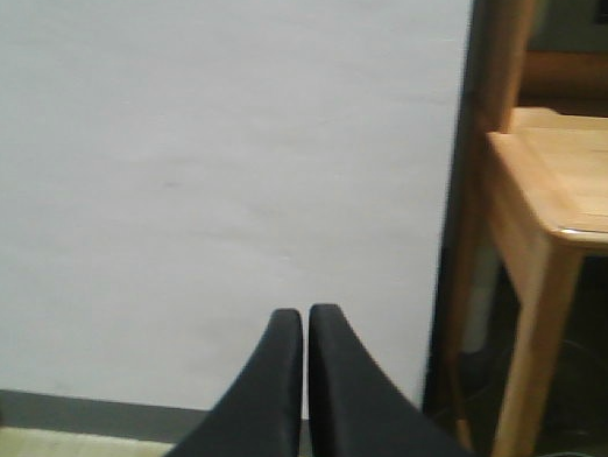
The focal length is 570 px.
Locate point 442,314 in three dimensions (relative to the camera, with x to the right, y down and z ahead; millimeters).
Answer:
(297, 184, 1257)

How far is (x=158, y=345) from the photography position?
1.114 meters

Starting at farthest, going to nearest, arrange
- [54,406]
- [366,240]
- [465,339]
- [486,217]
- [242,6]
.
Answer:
[465,339], [54,406], [366,240], [486,217], [242,6]

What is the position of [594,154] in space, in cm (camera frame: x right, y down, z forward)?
(39.4, -10.1, 78.7)

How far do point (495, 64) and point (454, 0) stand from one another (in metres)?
0.156

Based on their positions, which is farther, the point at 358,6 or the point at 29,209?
the point at 29,209

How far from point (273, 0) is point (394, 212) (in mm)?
374

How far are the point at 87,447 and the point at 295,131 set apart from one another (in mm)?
845

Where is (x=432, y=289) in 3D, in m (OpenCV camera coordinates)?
(0.219, 0.104, 0.989)

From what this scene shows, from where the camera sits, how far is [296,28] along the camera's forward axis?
0.805 metres

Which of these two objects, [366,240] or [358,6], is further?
[366,240]

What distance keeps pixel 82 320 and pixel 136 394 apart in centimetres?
19.6

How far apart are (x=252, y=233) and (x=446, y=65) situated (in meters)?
0.410

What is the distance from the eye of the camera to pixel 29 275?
106.9 cm

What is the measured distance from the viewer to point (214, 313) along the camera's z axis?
3.485 ft

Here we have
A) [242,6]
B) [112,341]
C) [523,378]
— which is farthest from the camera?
[112,341]

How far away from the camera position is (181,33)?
0.822 m

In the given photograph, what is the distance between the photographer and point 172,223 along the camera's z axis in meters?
0.980

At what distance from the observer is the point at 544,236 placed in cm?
62.6

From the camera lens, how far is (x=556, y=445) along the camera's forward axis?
1285 mm

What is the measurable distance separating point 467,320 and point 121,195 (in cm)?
80.7

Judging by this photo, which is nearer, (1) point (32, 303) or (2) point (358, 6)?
(2) point (358, 6)

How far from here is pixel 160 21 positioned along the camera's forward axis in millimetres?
816
